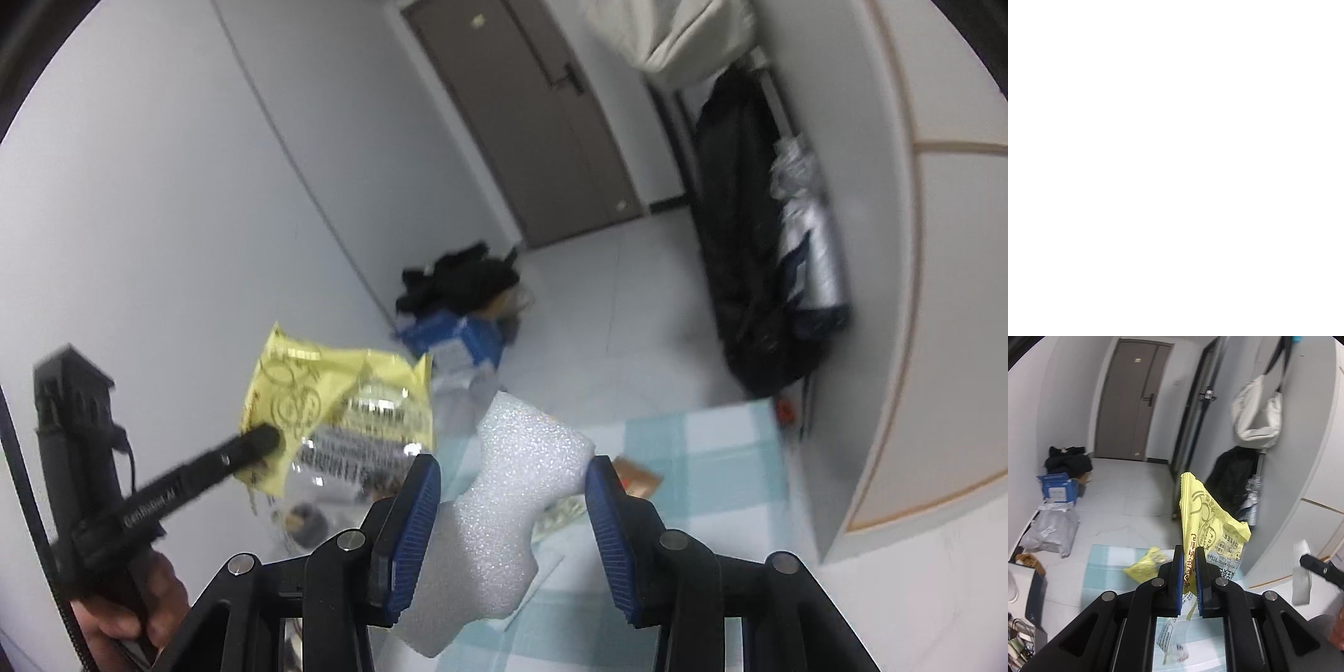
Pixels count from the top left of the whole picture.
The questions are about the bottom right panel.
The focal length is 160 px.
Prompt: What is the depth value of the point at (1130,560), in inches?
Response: 15.6 inches.

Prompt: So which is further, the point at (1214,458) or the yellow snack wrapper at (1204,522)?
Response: The point at (1214,458).

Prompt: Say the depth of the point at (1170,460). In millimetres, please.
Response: 2401 millimetres.

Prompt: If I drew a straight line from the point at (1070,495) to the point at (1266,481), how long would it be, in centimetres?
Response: 130.0 centimetres.

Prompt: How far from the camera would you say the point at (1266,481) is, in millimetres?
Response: 526 millimetres.

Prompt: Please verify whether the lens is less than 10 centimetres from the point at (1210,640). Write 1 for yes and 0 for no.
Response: 0

